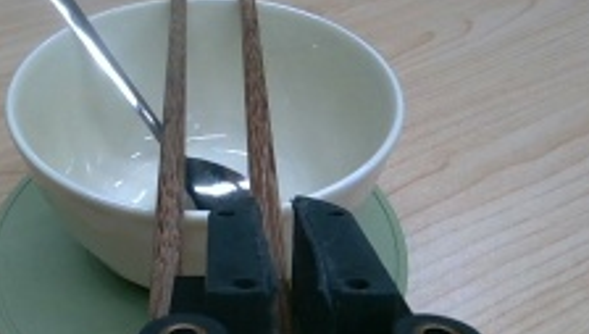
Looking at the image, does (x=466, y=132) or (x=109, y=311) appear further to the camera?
(x=466, y=132)

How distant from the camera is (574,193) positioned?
267 millimetres

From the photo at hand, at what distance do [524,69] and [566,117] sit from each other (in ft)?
0.15

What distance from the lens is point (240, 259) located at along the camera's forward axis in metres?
0.08

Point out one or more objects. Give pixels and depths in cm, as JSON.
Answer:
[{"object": "metal spoon", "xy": [67, 11], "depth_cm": 19.6}, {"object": "green coaster", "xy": [43, 306], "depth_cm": 18.3}, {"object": "white bowl", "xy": [319, 98], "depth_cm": 21.9}]

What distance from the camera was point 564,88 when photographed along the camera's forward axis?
0.34m

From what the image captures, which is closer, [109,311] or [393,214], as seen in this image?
[109,311]

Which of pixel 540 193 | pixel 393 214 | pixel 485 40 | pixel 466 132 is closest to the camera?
pixel 393 214

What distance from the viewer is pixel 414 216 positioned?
24.4cm

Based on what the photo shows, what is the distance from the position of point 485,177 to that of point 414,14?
16.0 centimetres

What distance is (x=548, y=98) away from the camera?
32.6 centimetres

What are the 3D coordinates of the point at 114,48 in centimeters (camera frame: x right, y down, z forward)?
(-6.8, -4.5, 21.2)

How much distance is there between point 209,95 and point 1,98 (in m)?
0.12

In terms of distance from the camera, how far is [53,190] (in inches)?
5.67

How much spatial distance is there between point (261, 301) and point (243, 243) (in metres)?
0.01

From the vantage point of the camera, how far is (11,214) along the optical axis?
0.702 ft

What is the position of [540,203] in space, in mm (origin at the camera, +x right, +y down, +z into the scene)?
(104, 17, 260)

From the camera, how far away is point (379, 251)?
22.2 centimetres
